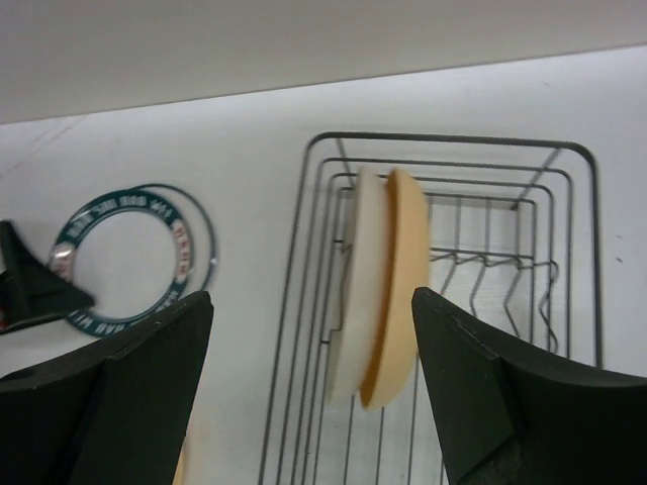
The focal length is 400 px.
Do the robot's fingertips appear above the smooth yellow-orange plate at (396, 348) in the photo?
Yes.
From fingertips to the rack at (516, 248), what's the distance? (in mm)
Roughly 346 millimetres.
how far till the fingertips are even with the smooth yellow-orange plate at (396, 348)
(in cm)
Something like 3.1 centimetres.
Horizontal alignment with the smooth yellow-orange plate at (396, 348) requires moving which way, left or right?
My answer: right.
